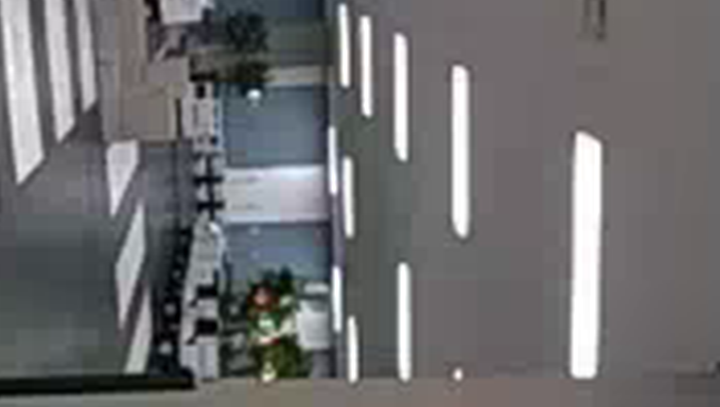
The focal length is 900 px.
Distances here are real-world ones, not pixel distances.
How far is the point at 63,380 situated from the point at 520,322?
343.9cm

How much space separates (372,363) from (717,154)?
26.604ft

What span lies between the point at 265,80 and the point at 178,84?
4.838m

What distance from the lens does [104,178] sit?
255.17 inches

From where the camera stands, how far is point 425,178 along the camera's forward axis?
8.010 m

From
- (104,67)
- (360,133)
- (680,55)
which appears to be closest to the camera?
(680,55)

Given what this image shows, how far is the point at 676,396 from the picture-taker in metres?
3.249

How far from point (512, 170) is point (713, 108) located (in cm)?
233.8

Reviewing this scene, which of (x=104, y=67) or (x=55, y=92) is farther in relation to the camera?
(x=104, y=67)

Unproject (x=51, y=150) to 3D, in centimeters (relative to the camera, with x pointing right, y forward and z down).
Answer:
(-169.2, 470.2, -28.3)

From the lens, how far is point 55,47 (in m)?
4.917

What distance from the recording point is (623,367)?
425.9cm

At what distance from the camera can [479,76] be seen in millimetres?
6181

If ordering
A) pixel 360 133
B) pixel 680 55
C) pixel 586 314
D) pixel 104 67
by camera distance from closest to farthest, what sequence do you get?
pixel 680 55
pixel 586 314
pixel 104 67
pixel 360 133

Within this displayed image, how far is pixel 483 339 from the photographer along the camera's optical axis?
257.61 inches

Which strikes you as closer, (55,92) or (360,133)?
(55,92)

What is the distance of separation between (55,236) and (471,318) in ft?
10.593

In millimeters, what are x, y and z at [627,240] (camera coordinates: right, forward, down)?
(1088, 4125, 141)

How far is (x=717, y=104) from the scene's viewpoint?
10.944ft

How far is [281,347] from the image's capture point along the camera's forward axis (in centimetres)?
1086.8

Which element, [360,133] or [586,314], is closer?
[586,314]

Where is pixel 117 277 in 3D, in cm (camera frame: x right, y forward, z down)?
(-193.1, 697.1, 60.0)

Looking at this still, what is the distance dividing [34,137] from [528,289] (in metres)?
2.920
